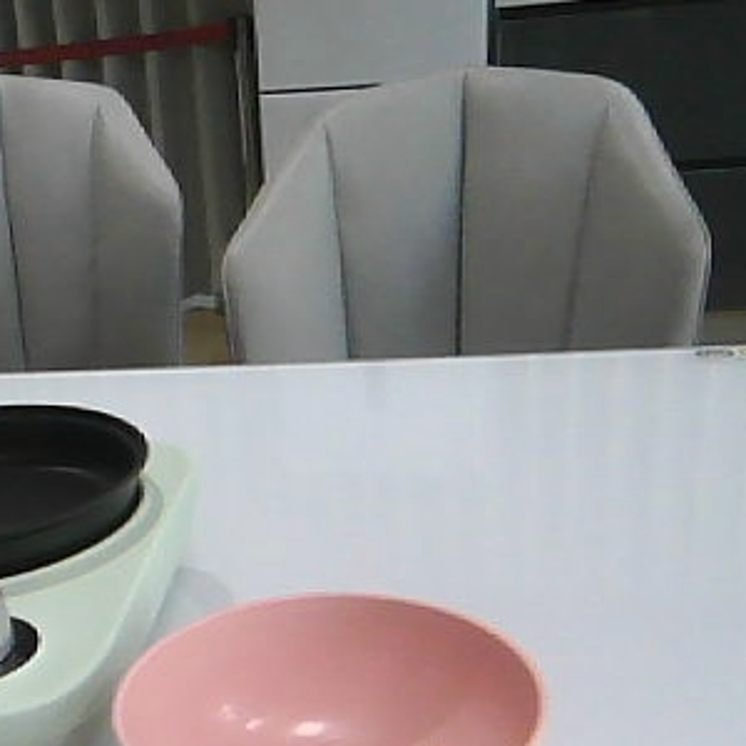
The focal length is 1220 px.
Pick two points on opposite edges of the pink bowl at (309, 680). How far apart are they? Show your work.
True size: about 12.6 cm
Edge pixels: (118, 693), (535, 745)
Size in the image = sqrt((535 - 118)^2 + (745 - 693)^2) = 420 px
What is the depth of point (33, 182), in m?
1.772
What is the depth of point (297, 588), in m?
0.573
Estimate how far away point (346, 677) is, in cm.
43.2
